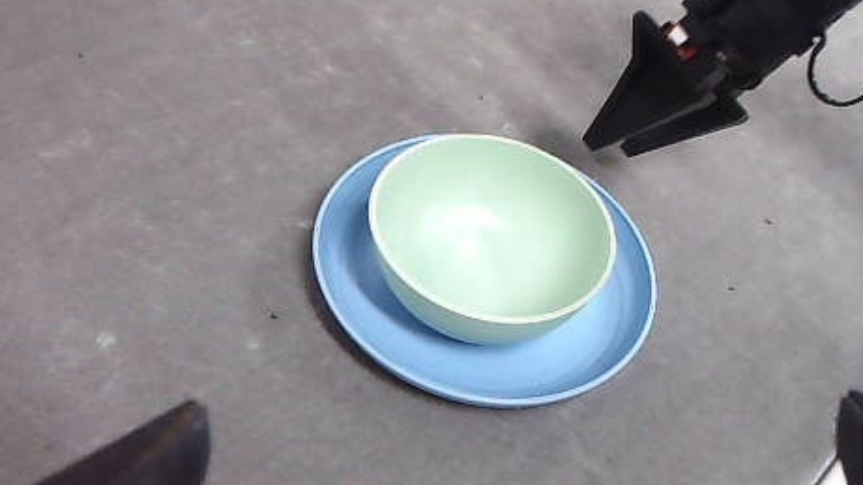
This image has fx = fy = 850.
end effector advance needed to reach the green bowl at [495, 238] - 15 inches
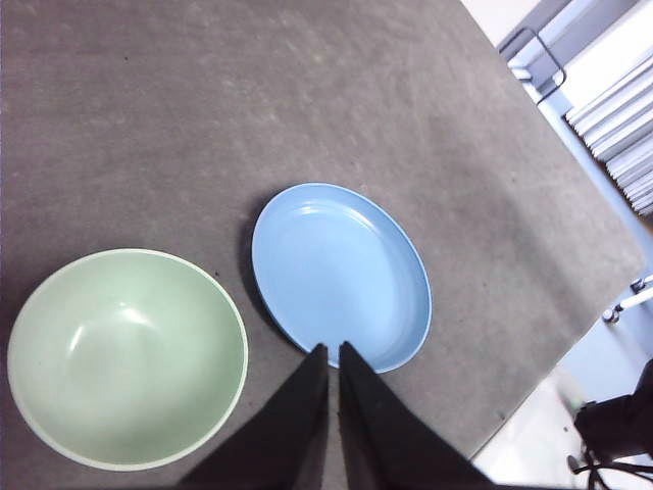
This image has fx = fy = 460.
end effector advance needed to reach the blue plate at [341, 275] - 12 inches
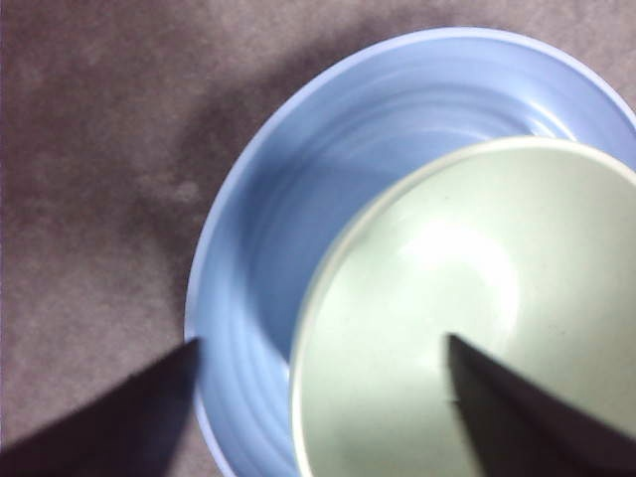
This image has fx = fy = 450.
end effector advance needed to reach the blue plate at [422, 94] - 3 inches
